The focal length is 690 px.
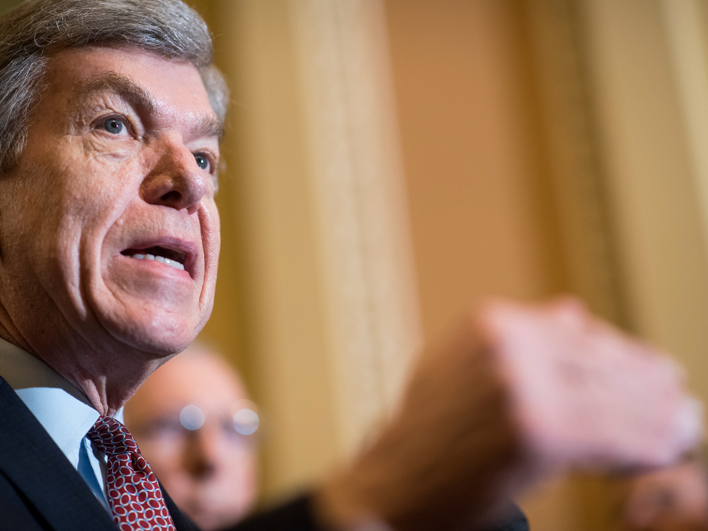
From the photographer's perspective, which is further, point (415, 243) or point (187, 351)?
point (415, 243)

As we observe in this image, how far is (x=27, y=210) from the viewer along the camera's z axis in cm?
116

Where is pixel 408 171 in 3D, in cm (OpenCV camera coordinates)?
(32, -55, 405)

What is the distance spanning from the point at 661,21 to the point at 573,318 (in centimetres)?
342

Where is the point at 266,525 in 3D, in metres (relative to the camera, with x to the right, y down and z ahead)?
(-0.10, 0.30, 0.81)

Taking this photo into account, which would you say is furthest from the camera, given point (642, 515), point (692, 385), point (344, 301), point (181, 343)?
point (344, 301)

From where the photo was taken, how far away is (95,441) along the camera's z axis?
3.90 feet

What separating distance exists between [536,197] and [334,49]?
1501 millimetres

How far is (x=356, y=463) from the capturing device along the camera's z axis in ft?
2.64

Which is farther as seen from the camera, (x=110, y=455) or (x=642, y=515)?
(x=642, y=515)

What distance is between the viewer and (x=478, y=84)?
13.3ft

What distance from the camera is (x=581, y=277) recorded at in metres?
3.72

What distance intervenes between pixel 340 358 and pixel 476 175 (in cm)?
129

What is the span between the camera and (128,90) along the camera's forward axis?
1219mm

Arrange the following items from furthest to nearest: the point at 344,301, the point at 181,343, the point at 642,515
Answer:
1. the point at 344,301
2. the point at 642,515
3. the point at 181,343

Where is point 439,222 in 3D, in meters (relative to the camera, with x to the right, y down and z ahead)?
(0.49, -0.25, 3.98)

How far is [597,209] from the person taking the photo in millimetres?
3713

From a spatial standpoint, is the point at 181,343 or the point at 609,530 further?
the point at 609,530

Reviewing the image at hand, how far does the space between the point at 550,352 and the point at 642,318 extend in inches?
118

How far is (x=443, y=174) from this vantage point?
4.01 meters

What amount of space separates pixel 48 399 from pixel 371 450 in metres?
0.61

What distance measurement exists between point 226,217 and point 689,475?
273cm

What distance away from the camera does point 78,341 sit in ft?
3.75
